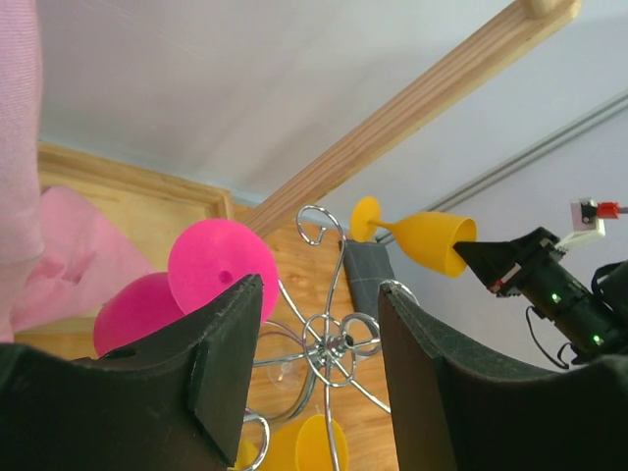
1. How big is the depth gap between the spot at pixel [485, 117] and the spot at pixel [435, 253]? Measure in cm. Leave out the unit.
25.3
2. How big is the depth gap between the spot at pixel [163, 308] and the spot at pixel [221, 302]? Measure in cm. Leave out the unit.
16.0
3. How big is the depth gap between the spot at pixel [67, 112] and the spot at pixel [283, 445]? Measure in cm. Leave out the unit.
9.8
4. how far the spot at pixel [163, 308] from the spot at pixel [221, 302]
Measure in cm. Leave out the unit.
18.3
